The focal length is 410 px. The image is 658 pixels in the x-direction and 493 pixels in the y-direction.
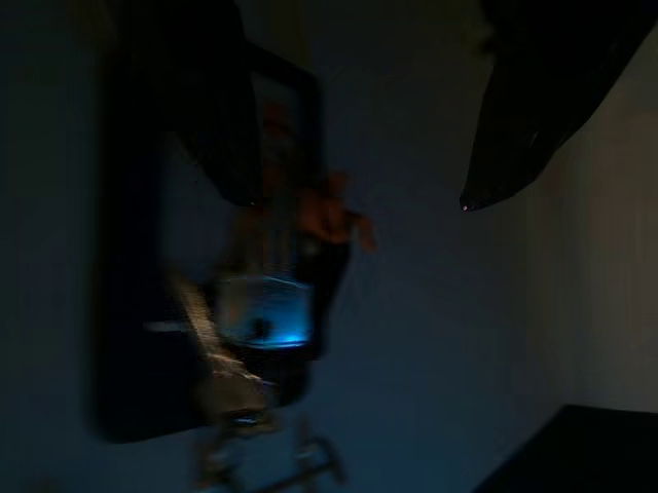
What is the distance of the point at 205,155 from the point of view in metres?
0.08

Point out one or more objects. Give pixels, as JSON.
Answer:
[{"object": "keys", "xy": [259, 308]}]
